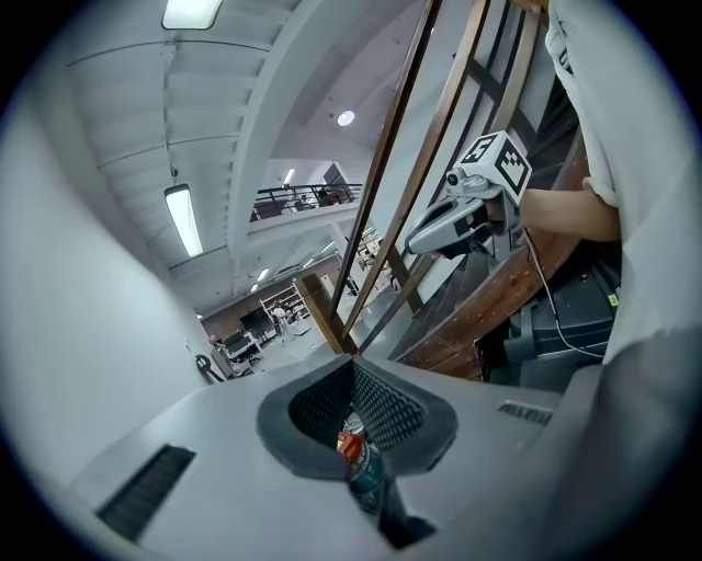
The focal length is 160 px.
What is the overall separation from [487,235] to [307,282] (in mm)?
1270

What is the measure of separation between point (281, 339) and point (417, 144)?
6591 millimetres

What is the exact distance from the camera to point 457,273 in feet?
5.124

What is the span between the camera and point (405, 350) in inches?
47.70

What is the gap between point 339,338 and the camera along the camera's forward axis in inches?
53.91

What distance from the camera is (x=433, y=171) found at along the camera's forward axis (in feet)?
5.354

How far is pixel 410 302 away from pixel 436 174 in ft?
5.770

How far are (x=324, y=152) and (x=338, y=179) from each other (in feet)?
3.687

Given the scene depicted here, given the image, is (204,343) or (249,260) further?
(249,260)

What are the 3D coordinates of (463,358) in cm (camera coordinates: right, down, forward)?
(64.8, 47.3, 80.2)

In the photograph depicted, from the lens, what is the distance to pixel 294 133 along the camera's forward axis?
3.666m

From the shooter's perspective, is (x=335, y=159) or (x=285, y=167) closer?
(x=285, y=167)

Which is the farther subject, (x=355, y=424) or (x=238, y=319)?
(x=238, y=319)

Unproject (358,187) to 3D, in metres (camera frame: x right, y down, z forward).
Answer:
(0.237, -3.481, 5.914)

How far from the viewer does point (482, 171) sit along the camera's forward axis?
0.143m

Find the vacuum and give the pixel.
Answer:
(360, 459)

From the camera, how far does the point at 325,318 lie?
134.1 cm

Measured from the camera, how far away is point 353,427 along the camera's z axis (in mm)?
1126
